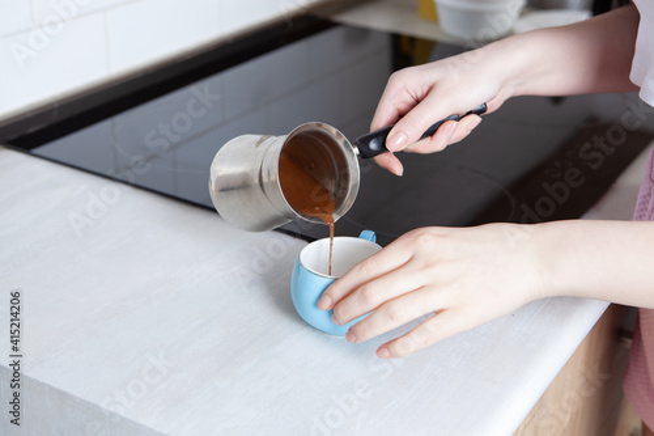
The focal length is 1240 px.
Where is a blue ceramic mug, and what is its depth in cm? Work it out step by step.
Pixel: (321, 279)
Edges: (302, 318), (364, 231)
Span in pixels = sqrt((364 - 302)^2 + (318 - 231)^2) = 107 px
True span: about 8.3 cm
Distance from the camera = focal length * true span / span in pixels = 1240 * 8.3 / 107 = 96.2 cm
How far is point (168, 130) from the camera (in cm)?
127.4
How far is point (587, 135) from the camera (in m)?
1.322
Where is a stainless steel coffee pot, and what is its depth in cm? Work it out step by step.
Pixel: (306, 148)
Edges: (212, 195), (484, 111)
Span in pixels = sqrt((484 - 212)^2 + (195 - 111)^2) = 285 px
True span: about 22.5 cm
Distance from the camera = focal length * true span / span in pixels = 1240 * 22.5 / 285 = 97.9 cm
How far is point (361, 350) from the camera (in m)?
0.953
